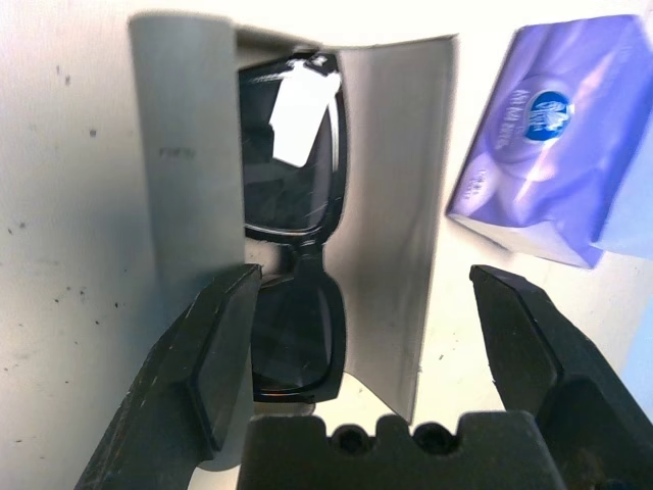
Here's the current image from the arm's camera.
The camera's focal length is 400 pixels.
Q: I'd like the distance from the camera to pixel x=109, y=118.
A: 11.2 cm.
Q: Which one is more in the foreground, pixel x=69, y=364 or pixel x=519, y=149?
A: Pixel x=69, y=364.
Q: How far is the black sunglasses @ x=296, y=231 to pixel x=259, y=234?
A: 1.3 cm.
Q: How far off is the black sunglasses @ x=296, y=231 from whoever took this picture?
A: 14.1 cm.
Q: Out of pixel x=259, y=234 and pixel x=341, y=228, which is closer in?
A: Pixel x=259, y=234.
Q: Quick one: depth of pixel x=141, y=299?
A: 13.3 cm.
